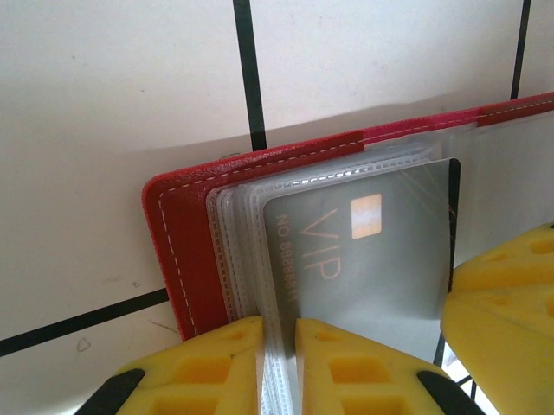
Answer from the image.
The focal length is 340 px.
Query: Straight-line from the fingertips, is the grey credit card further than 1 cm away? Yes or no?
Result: Yes.
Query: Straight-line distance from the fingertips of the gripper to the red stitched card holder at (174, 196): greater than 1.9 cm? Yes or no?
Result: Yes.
